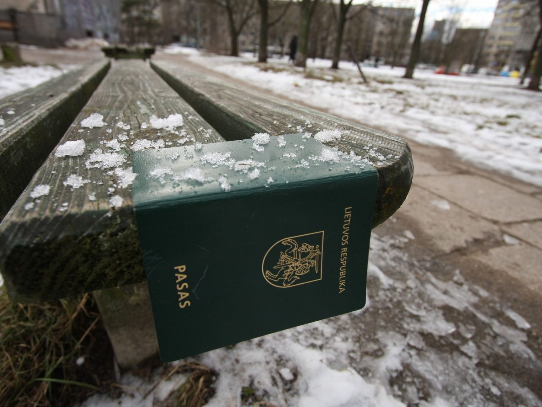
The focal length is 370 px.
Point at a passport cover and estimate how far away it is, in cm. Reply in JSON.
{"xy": [250, 238], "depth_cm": 17.7}
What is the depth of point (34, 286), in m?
0.160
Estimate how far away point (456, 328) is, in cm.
38.0
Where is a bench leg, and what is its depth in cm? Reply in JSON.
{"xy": [128, 322], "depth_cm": 33.2}
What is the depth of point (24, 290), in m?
0.159
